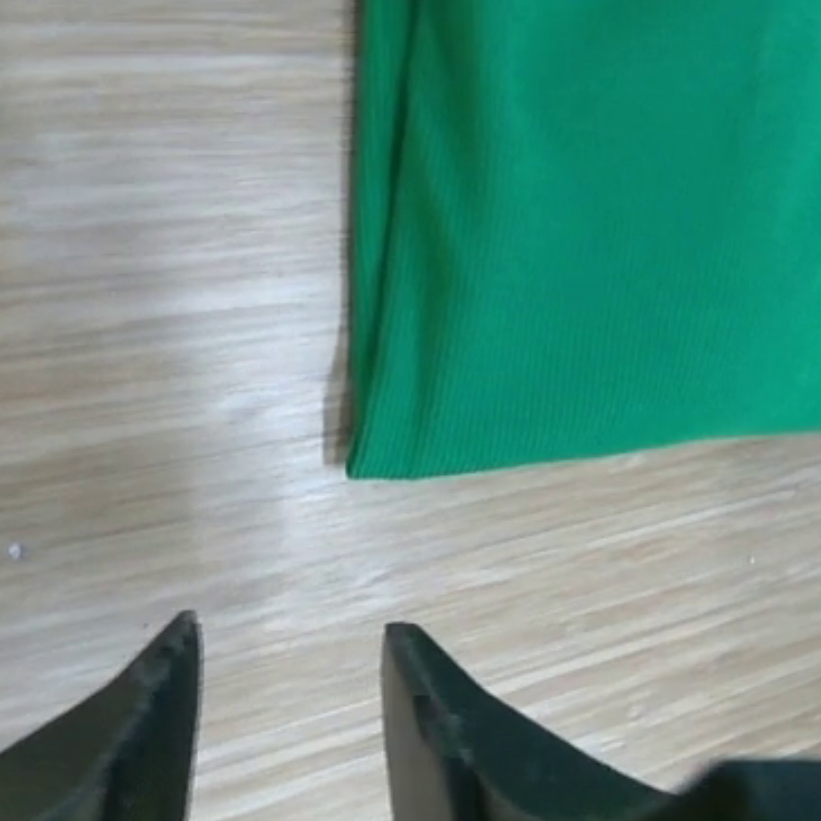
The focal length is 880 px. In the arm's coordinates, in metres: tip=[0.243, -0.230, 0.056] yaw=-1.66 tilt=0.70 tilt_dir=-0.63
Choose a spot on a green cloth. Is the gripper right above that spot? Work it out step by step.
Green cloth: pixel (651, 211)
Going straight down, the gripper lands at: (212, 558)
Error right in the picture ≈ 0.084 m
Error up in the picture ≈ 0.071 m
Picture right, in the arm's axes = (cos(yaw), sin(yaw)) = (cos(-1.66), sin(-1.66)) = (-0.089, -0.996)
Picture up, in the arm's axes = (-sin(yaw), cos(yaw)) = (0.996, -0.089)
Move = error right × picture right + error up × picture up = 0.084 × (-0.089, -0.996) + 0.071 × (0.996, -0.089) = (0.063, -0.090) m
New position = tip + move = (0.243, -0.230) + (0.063, -0.090) = (0.306, -0.320) m
Length of the move = √(0.063² + (-0.090)²) = 0.110 m
Lined up (within 0.02 m)? 0.110 ≥ 0.02, so no
